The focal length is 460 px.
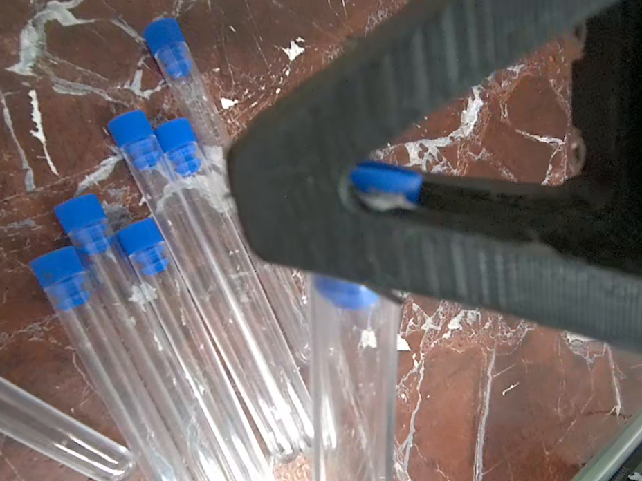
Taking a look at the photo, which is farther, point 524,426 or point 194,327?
point 524,426

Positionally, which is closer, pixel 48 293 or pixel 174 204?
pixel 48 293

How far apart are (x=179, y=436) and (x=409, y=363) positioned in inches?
5.16

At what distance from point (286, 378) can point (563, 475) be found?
0.23 metres

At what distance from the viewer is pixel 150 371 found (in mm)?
198

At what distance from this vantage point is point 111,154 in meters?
0.21

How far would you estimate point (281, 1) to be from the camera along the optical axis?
25.9 cm

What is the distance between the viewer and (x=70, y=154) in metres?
0.20

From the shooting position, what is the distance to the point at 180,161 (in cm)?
20.9

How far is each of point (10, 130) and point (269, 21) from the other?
0.13 meters

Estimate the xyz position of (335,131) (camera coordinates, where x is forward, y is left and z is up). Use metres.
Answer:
(0.055, -0.002, 0.012)

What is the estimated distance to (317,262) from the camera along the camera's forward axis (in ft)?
0.20

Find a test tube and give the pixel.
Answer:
(352, 408)

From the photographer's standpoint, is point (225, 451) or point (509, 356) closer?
point (225, 451)

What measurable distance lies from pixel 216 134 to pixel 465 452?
0.738 feet

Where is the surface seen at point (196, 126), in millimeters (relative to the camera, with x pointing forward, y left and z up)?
(222, 56, 48)

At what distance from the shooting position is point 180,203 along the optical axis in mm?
215

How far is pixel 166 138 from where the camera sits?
207 mm
